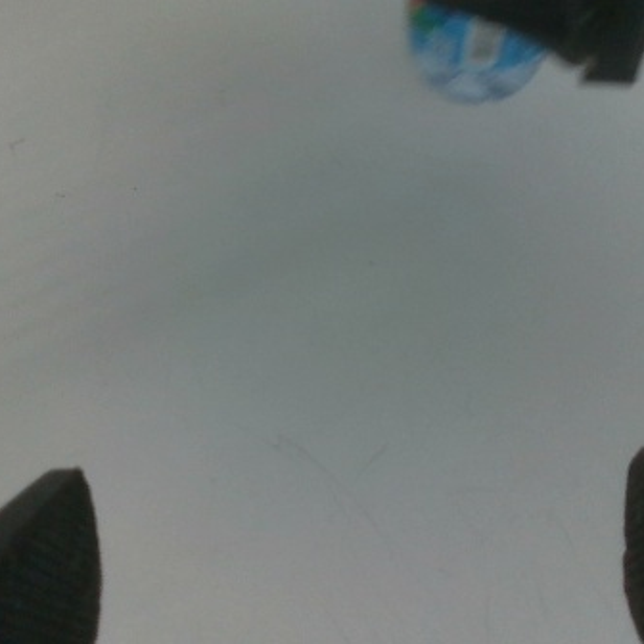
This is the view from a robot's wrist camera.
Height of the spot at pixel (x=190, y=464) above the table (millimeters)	0
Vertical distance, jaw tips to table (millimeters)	248
